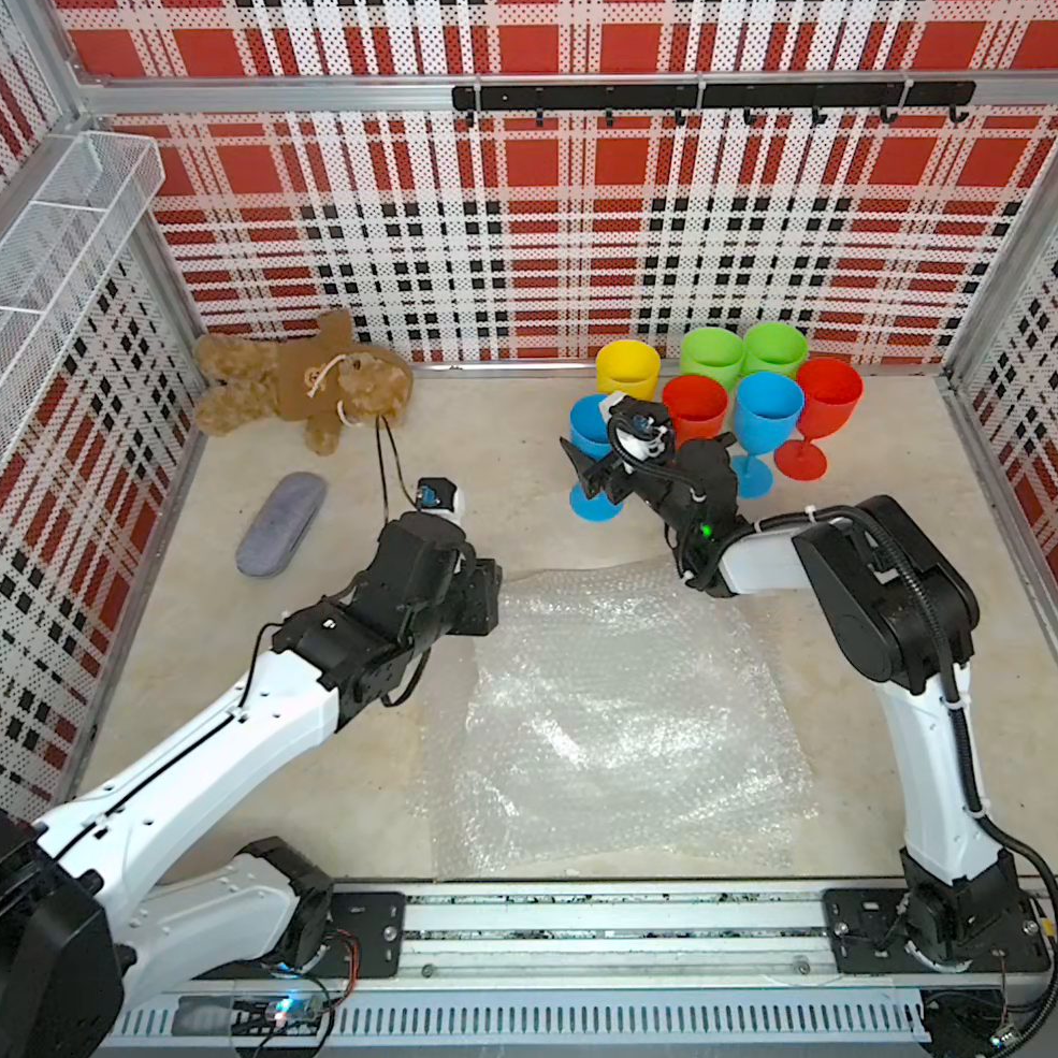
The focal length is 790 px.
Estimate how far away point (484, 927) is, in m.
0.764
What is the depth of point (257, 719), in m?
0.509
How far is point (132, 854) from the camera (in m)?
0.427
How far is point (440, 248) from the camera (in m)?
1.120
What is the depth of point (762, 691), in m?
0.863
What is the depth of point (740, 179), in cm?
103.4
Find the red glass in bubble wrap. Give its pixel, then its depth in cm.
(828, 393), 98.9 cm
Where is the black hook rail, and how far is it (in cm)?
(892, 96), 90.4 cm
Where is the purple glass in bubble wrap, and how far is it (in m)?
(286, 511), 1.035 m
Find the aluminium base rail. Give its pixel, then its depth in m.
(734, 970), 0.742 m
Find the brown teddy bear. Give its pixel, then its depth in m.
(330, 382), 1.116 m
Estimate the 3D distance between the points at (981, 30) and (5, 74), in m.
1.052
